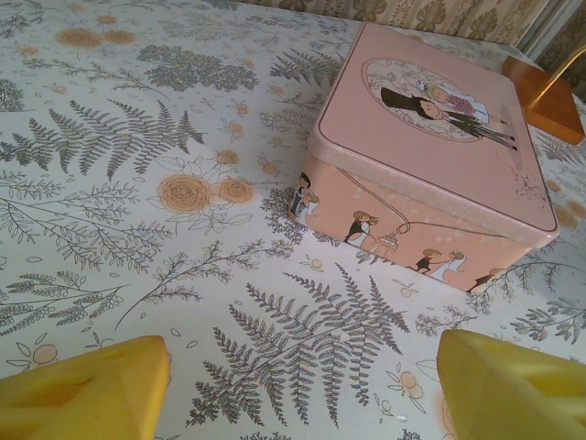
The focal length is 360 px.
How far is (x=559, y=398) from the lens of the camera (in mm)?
60

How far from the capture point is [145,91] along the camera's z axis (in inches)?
13.58

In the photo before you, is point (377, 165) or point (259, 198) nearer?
point (377, 165)

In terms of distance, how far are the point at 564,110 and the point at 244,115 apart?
0.528m

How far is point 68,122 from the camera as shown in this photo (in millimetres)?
294

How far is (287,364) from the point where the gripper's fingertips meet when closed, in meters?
0.135

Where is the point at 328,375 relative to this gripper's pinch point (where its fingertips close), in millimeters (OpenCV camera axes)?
(18, 61, 126)

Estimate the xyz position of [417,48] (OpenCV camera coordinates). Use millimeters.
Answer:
(127, -181, 372)

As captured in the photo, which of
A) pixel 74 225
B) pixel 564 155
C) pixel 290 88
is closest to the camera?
pixel 74 225

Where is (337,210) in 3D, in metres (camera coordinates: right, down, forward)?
(0.031, -0.008, 0.267)

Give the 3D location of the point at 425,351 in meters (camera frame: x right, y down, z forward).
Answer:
(0.090, 0.091, 0.248)

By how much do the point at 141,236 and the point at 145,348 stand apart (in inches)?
7.07

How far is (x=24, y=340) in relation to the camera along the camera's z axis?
0.618 ft

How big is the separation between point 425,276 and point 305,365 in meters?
0.131

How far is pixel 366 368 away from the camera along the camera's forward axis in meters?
0.229

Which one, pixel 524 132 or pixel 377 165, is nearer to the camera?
pixel 377 165

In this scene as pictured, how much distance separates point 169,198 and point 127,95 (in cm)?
13.4

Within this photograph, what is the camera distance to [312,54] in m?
0.491

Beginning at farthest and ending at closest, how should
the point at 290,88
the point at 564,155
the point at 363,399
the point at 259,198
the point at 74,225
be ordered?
the point at 564,155 → the point at 290,88 → the point at 259,198 → the point at 74,225 → the point at 363,399

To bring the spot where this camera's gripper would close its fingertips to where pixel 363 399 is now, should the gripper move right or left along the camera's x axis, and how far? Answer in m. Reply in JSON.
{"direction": "right", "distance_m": 0.040}

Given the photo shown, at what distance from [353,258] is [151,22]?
15.02 inches

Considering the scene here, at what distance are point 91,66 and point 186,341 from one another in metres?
0.295

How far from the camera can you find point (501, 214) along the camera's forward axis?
228mm

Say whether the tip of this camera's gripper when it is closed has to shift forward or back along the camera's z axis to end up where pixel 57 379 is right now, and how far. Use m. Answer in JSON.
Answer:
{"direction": "back", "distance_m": 0.022}

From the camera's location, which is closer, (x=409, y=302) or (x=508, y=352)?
(x=508, y=352)

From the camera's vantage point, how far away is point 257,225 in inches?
10.98

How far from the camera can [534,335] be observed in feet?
0.928
